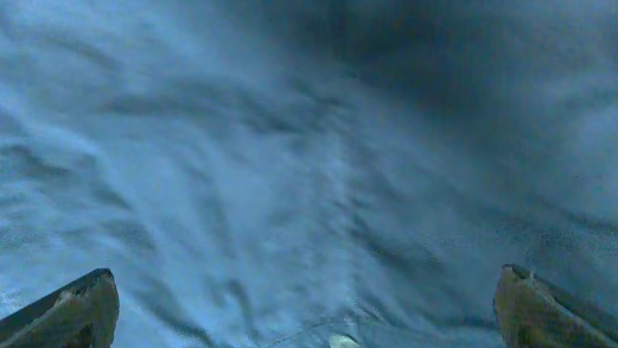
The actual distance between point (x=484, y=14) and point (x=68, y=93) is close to 275 mm.
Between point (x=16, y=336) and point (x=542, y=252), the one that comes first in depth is point (x=16, y=336).
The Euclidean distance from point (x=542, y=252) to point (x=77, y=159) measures 313 mm.
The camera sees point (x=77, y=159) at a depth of 241 mm.
